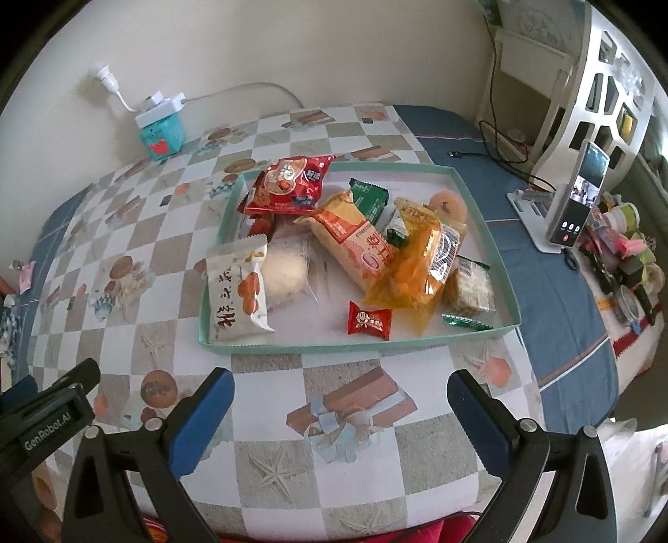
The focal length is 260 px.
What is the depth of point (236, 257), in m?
0.197
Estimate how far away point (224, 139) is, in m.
0.408
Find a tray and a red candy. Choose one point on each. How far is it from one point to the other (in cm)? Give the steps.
Tray: pixel (304, 325), depth ≈ 22.9 cm
Red candy: pixel (374, 323), depth ≈ 21.5 cm
Gap across the image ≈ 6.1 cm
Depth gap = 22.9 - 21.5 = 1.4 cm
Total distance = √(gap across the image² + depth gap²) = √(6.1² + 1.4²) = 6.3 cm
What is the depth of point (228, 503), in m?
0.147
